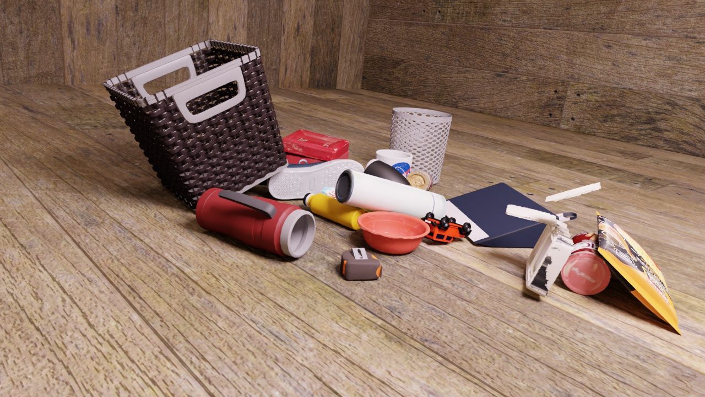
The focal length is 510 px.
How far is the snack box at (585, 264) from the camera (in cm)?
84.3
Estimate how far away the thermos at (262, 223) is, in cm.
84.1
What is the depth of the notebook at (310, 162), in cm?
144.3
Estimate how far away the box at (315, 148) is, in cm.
134.2
